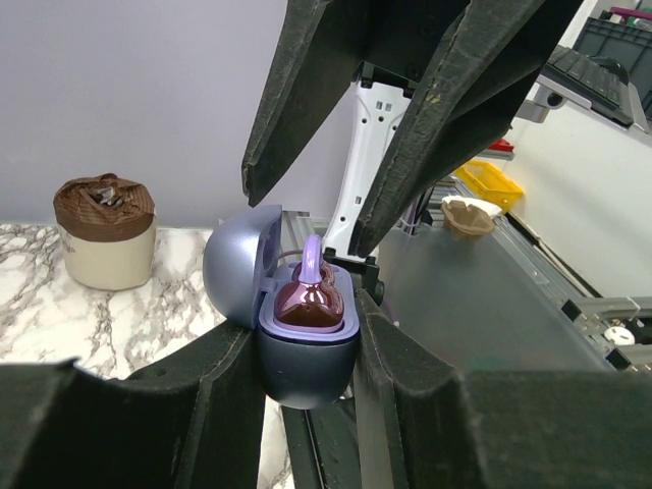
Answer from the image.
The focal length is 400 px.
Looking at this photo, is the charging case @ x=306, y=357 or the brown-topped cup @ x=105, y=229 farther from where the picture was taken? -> The brown-topped cup
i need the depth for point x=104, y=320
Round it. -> 49 cm
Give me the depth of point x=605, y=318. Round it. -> 71 cm
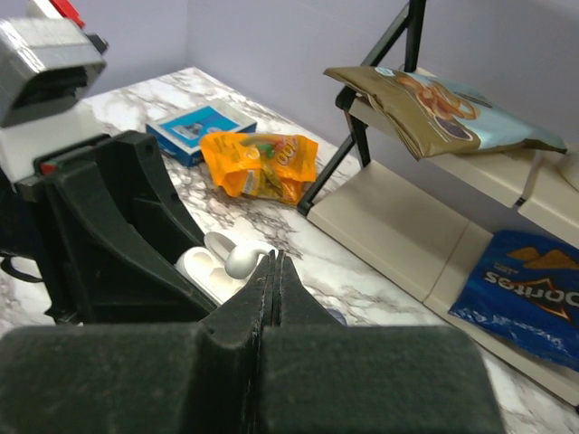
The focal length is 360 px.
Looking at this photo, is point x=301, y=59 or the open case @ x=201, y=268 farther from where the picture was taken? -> Point x=301, y=59
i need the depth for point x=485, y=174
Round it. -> 41 cm
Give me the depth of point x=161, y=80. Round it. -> 83 cm
